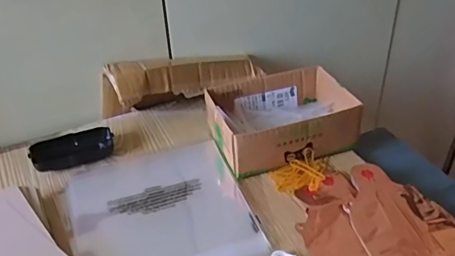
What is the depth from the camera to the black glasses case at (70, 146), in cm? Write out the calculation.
Edge pixels: (28, 157), (113, 135)
Actual size parallel to the image plane ≈ 12.2 cm
Apparent size = √((113 − 28)² + (157 − 135)²) = 88 px
Focal length ≈ 470 px
Depth = focal length × actual size ÷ apparent size = 470 × 12.2 ÷ 88 = 65.2 cm
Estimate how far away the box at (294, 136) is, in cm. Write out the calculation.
Edge pixels: (212, 137), (362, 102)
Actual size parallel to the image plane ≈ 21.5 cm
Apparent size = √((362 − 212)² + (137 − 102)²) = 154 px
Depth = focal length × actual size ÷ apparent size = 470 × 21.5 ÷ 154 = 65.6 cm
